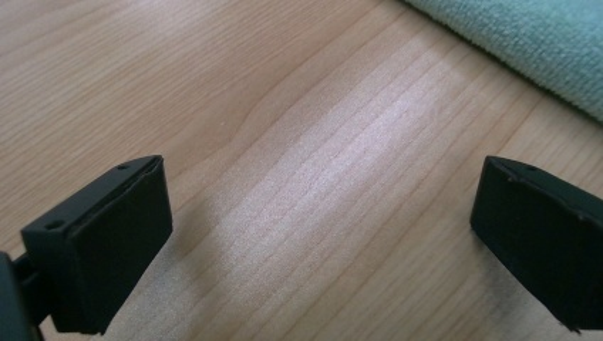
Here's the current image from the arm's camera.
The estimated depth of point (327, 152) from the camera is 11.0 centimetres.
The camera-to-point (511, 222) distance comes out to 7.3 centimetres.
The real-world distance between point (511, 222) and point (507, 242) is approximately 0.5 centimetres.
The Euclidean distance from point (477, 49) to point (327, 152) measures 7.6 centimetres.
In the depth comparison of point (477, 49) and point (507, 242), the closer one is point (507, 242).
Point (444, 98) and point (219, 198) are 9.0 centimetres apart.
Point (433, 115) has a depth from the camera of 11.3 centimetres.
